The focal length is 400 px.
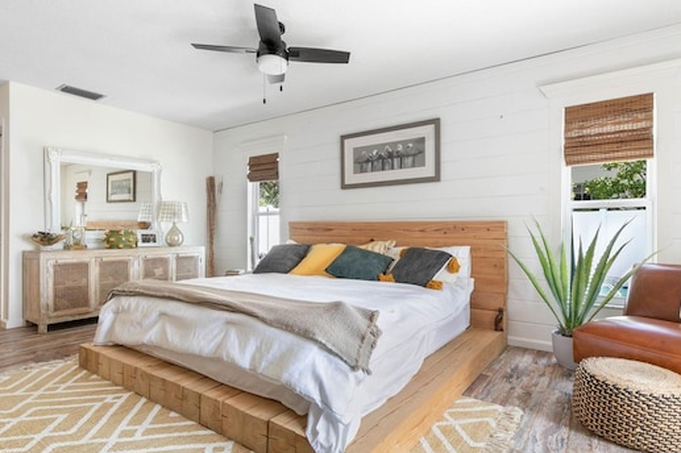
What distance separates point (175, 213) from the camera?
5187 mm

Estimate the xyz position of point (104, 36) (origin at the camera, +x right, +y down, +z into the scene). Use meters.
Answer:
(-1.83, -1.47, 3.07)

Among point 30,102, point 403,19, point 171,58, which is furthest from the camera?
point 30,102

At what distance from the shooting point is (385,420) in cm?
178

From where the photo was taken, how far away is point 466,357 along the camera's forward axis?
2.72 metres

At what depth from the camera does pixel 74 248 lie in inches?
169

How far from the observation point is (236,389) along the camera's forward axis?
2.03 metres

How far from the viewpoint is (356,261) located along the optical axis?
11.6ft

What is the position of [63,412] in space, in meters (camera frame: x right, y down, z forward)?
(-1.54, 1.04, 2.12)

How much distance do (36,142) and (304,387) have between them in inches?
171

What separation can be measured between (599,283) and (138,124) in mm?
5265

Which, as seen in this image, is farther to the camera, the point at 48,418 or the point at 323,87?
the point at 323,87

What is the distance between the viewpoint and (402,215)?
4.22 meters

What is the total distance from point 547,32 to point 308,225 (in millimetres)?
2935

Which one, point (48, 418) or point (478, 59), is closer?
point (48, 418)

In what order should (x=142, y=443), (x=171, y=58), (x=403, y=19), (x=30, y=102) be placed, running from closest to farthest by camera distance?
(x=142, y=443), (x=403, y=19), (x=171, y=58), (x=30, y=102)

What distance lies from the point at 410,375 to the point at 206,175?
4692 millimetres

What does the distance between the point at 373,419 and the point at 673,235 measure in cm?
273

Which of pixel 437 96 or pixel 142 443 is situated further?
pixel 437 96

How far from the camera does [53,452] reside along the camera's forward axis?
5.70 ft

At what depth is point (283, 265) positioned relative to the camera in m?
3.94

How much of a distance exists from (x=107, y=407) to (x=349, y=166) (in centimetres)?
326

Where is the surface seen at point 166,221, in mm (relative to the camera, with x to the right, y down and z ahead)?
(-2334, -58, 5243)
